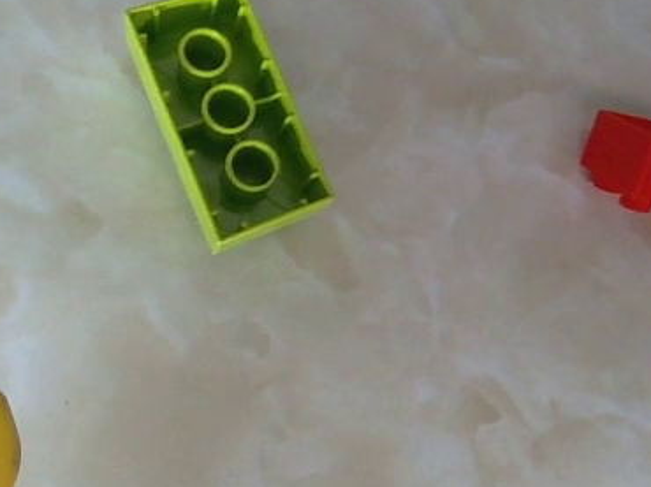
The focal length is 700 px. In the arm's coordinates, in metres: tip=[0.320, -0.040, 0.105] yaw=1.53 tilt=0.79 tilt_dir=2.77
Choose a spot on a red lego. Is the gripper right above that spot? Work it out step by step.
Red lego: pixel (641, 160)
Spot straight below the gripper: (246, 403)
Error right in the image ~ 0.102 m
Error up in the image ~ 0.066 m
Image right, in the arm's axes = (cos(yaw), sin(yaw)) = (cos(1.53), sin(1.53)) = (0.041, 0.999)
Image up, in the arm's axes = (-sin(yaw), cos(yaw)) = (-0.999, 0.041)
Move = error right * image right + error up * image up = 0.102 * (0.041, 0.999) + 0.066 * (-0.999, 0.041) = (-0.062, 0.105) m
New position = tip + move = (0.320, -0.040) + (-0.062, 0.105) = (0.258, 0.065) m
Length of the move = sqrt((-0.062)**2 + 0.105**2) = 0.122 m
Lined up (within 0.02 m)? 0.122 >= 0.02, so no
